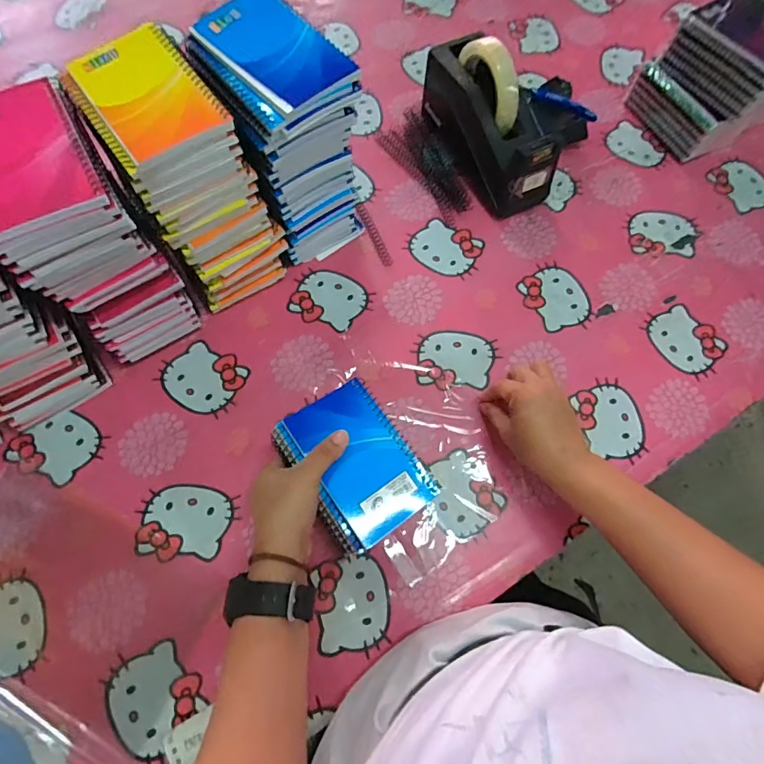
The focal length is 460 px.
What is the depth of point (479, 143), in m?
0.51
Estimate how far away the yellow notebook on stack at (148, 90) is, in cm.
36.7
